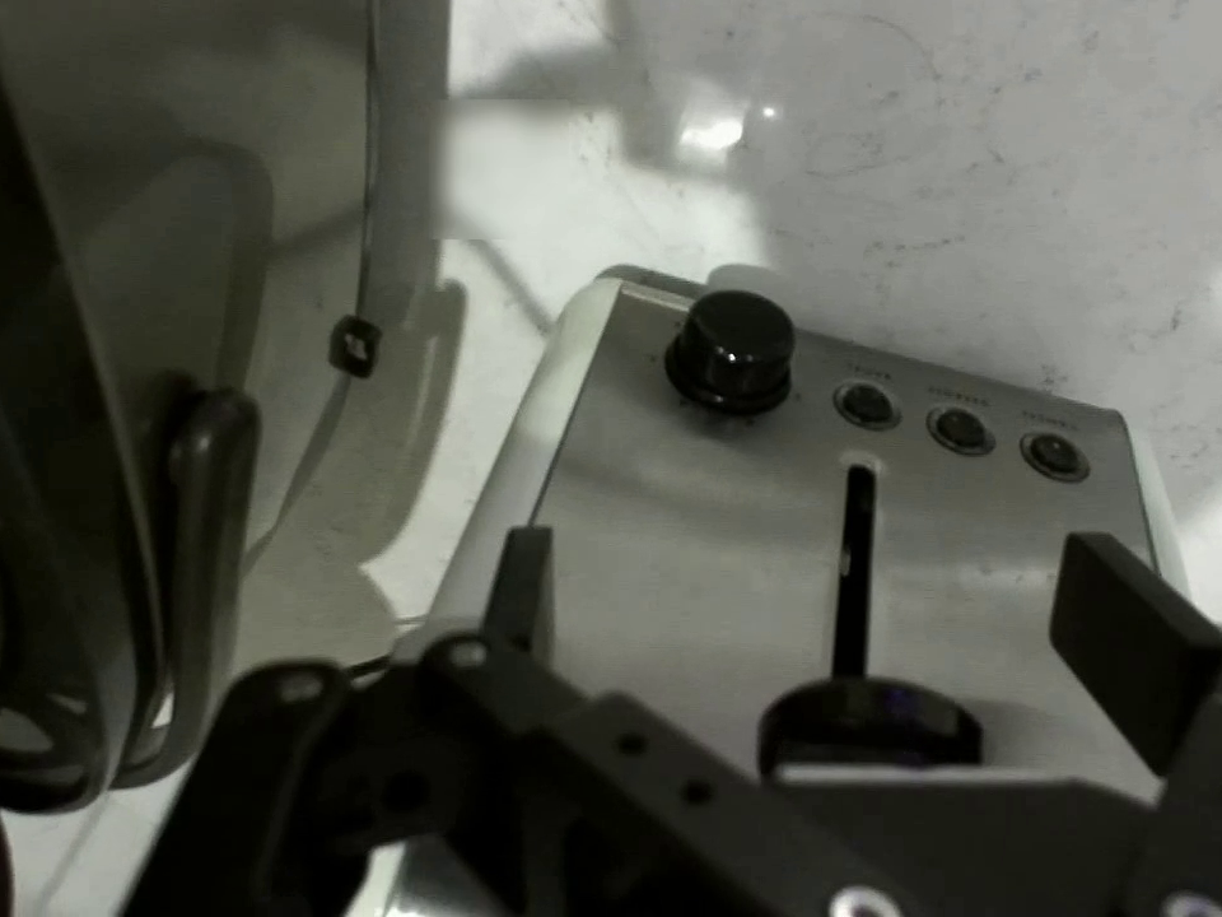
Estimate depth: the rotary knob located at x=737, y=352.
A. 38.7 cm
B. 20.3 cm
B

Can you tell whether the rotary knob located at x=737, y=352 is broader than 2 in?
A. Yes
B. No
B

